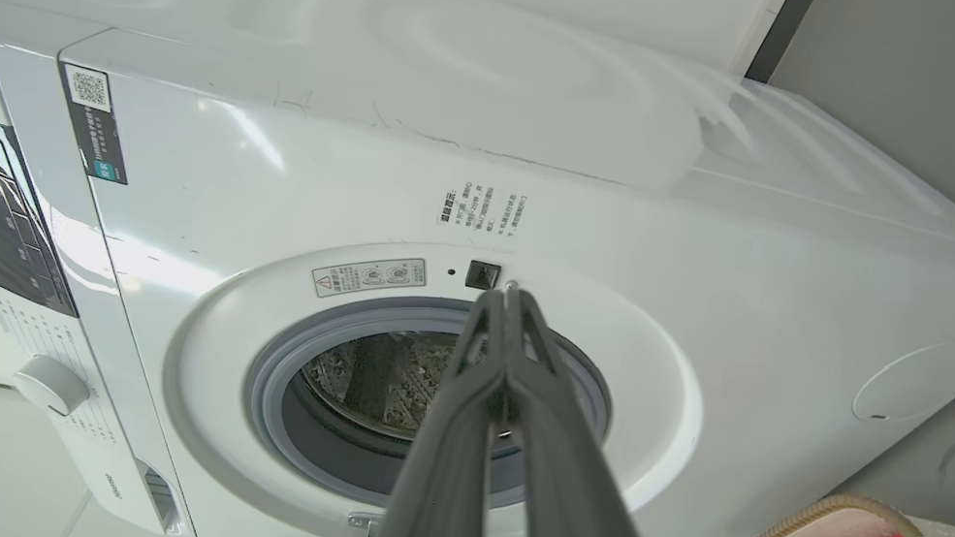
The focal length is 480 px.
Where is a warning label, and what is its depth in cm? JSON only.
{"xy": [379, 273], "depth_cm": 33.9}
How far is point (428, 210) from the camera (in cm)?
28.4
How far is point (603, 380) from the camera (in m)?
0.419
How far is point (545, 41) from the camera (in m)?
0.548
